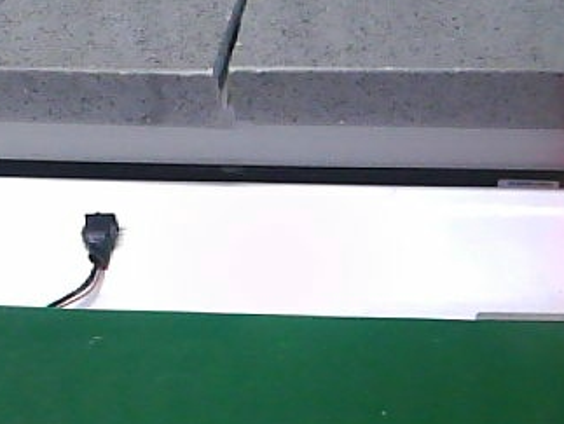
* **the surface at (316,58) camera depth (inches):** 21
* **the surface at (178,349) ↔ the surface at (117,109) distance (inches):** 8
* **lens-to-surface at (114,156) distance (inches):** 24
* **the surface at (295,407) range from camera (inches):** 15
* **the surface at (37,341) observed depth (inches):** 16
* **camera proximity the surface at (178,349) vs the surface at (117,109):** surface at (178,349)
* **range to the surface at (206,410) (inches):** 15
